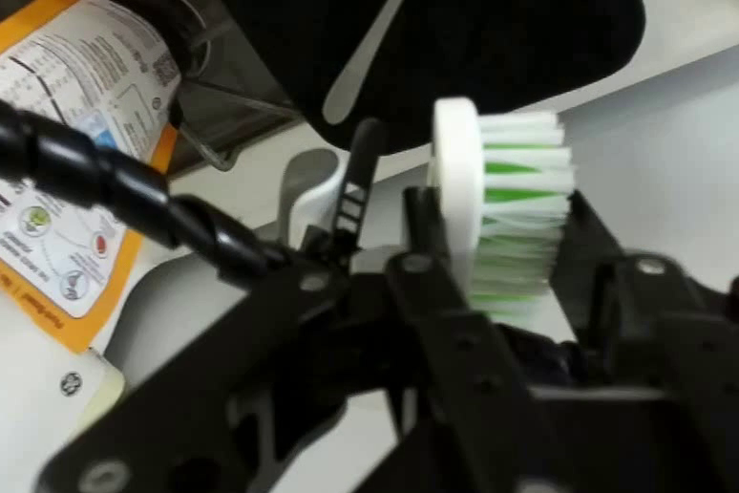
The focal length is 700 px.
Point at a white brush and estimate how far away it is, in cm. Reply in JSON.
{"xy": [500, 157], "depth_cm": 15.9}
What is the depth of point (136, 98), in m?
0.413
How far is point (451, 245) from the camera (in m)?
0.157
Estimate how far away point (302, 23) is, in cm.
33.2
